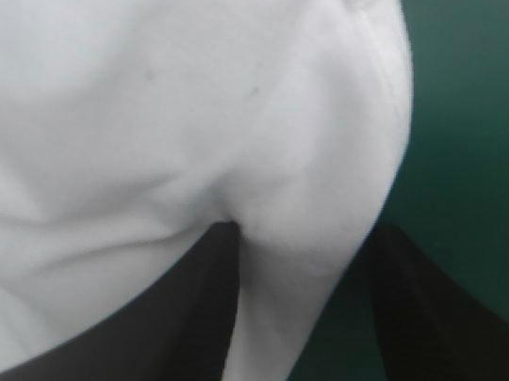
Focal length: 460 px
The separation between the fingertips and the T-shirt @ (188, 72) measures 5.6 cm.
